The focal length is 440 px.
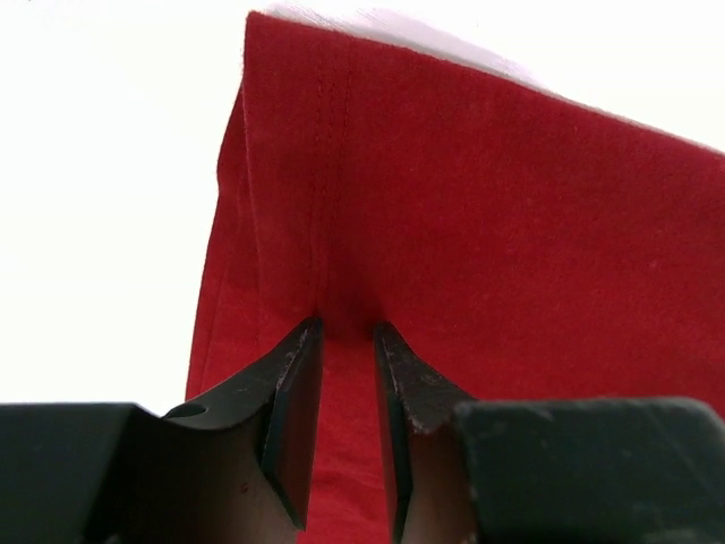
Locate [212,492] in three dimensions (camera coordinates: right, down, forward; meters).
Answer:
(-0.019, 0.027, 0.055)

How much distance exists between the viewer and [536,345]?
14.6cm

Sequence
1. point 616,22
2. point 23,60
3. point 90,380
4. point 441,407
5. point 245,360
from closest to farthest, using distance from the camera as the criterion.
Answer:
point 441,407
point 616,22
point 23,60
point 245,360
point 90,380

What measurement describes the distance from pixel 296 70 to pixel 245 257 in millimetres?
61

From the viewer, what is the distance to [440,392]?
85 millimetres

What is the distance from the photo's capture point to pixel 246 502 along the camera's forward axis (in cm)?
6.5

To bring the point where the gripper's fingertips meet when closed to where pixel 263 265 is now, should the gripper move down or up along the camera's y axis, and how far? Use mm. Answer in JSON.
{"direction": "up", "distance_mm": 20}

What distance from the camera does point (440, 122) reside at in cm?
11.2

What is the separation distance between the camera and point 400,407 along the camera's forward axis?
3.12 inches

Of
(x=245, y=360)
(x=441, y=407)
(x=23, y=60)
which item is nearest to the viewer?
(x=441, y=407)

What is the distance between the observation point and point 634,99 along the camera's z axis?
0.111m

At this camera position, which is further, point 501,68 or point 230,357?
point 230,357

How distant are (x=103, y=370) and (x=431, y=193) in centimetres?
15.9

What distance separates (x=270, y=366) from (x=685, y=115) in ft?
0.397

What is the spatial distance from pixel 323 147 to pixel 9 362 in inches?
7.08

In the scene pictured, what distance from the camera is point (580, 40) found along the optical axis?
0.106 m

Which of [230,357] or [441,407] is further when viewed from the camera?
[230,357]

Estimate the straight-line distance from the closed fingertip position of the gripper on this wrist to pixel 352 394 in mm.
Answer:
32

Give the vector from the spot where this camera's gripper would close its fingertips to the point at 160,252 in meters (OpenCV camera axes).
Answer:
(-0.065, -0.025, 0.003)

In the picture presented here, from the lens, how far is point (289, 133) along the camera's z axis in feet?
0.381

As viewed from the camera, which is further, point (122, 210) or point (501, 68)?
point (122, 210)

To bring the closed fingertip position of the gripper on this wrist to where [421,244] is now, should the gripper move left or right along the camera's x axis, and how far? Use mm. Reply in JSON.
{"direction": "right", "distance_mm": 22}

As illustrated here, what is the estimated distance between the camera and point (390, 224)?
12.8 centimetres

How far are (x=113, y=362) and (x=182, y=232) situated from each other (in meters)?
0.077

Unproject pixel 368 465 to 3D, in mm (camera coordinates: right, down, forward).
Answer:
(1, 80, 188)

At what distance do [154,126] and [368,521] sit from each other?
194 millimetres

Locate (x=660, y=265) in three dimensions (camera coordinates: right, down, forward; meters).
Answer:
(0.085, -0.004, 0.127)
